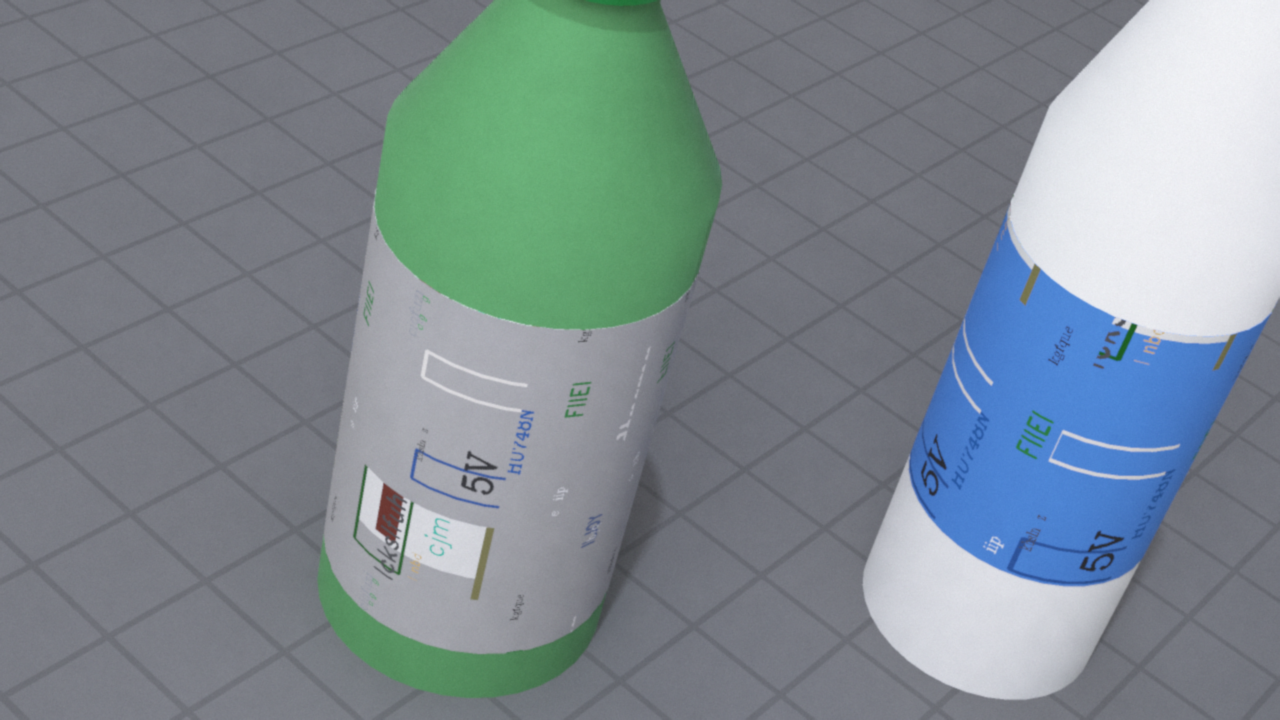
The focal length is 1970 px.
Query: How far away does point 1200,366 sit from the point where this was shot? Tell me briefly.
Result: Close to 411 millimetres.
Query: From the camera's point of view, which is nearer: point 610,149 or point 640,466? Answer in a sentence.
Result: Point 610,149 is closest.
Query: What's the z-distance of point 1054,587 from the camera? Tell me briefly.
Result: Somewhere near 450 millimetres.
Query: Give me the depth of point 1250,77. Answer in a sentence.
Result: The camera is 378 millimetres from point 1250,77.
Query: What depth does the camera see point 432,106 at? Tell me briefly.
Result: About 370 millimetres.
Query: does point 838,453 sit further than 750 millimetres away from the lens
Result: No.
